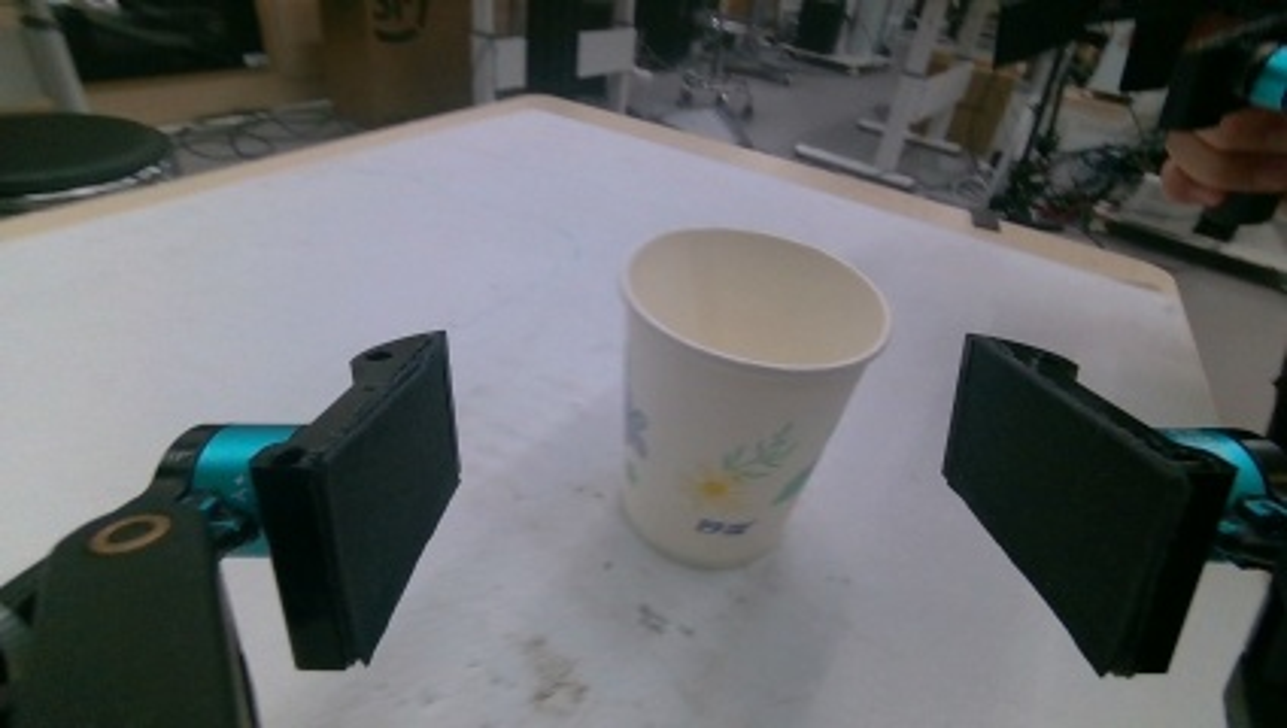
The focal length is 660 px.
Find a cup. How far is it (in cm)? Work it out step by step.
Position in the image: (757, 320)
Edges: (755, 235), (755, 559)
Size in the image = 559 - 235 = 324 px
Real size ≈ 9.7 cm
Distance from the camera = focal length * real size / size in the image = 660 * 9.7 / 324 = 19.8 cm
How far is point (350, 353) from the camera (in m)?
0.260
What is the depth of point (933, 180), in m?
2.553
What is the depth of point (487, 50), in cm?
204.8
